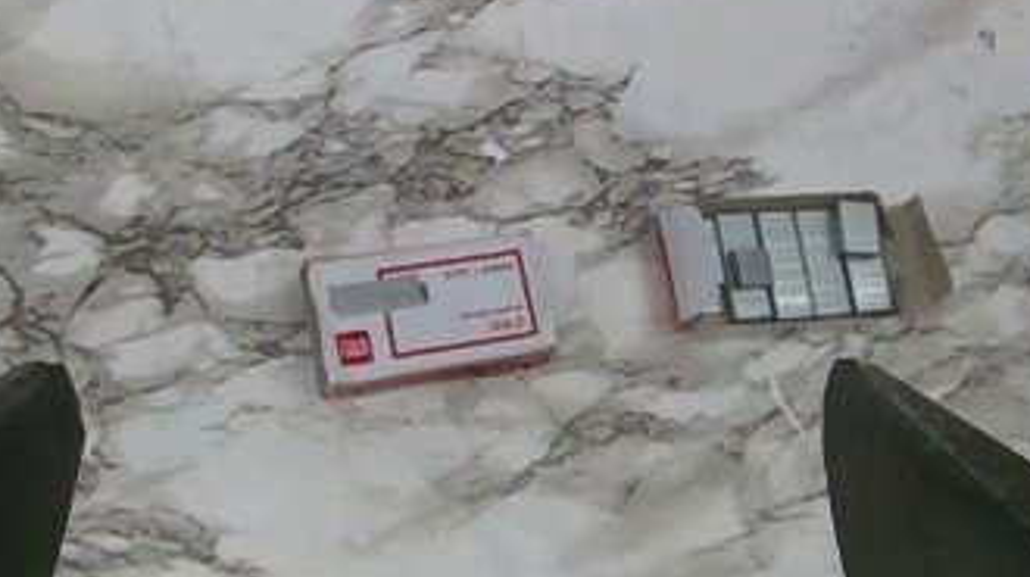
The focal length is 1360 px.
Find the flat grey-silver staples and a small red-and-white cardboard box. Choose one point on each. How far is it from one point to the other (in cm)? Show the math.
Flat grey-silver staples: pixel (791, 257), depth ≈ 42.5 cm
Small red-and-white cardboard box: pixel (432, 310), depth ≈ 38.6 cm
Gap across the image ≈ 11.1 cm
Depth gap = 42.5 − 38.6 = 3.9 cm
Total distance = √(gap across the image² + depth gap²) = √(11.1² + 3.9²) = 11.8 cm
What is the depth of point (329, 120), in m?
0.418
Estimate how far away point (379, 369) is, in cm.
37.8
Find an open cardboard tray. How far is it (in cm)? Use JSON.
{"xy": [916, 263], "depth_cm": 43.4}
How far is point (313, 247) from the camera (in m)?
0.403
